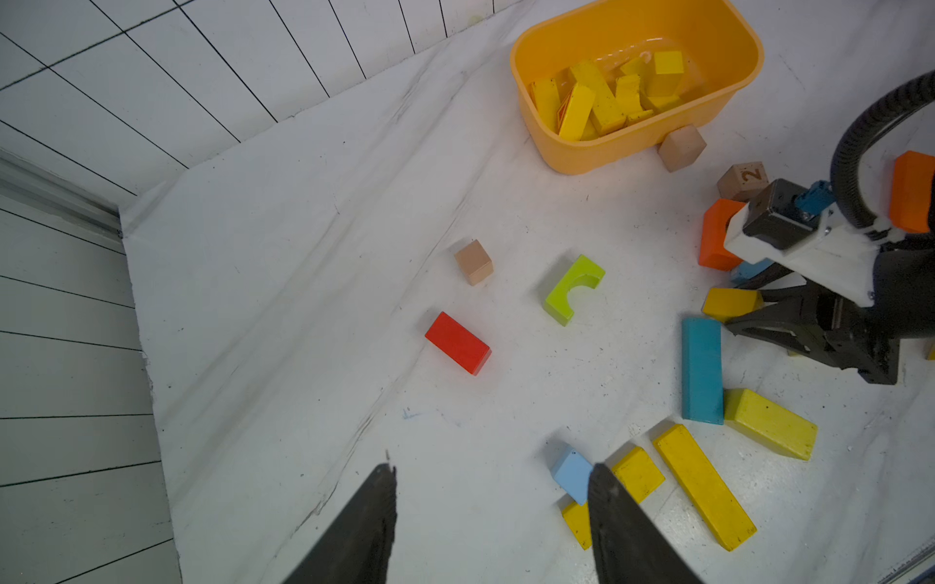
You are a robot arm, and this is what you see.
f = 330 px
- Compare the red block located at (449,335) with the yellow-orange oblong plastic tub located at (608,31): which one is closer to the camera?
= red block
